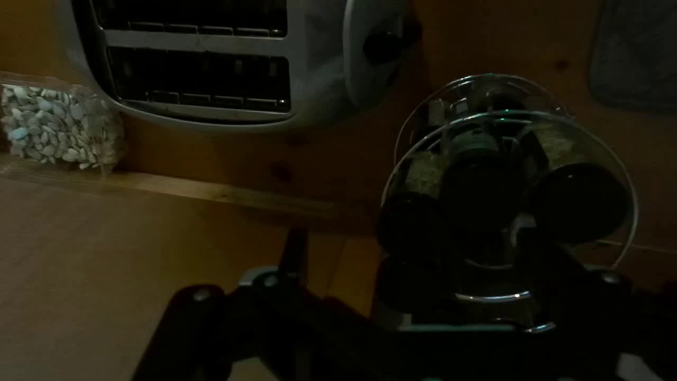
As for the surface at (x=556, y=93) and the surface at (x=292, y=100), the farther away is the surface at (x=556, y=93).
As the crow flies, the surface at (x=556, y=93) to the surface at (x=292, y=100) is 289 mm.
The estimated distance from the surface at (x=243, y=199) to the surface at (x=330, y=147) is 140 mm.
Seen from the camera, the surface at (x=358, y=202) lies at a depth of 510 mm.
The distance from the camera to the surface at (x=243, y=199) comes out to 520 mm.
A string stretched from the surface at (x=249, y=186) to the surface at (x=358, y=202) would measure 152 mm.
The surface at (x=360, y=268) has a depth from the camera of 442 mm.
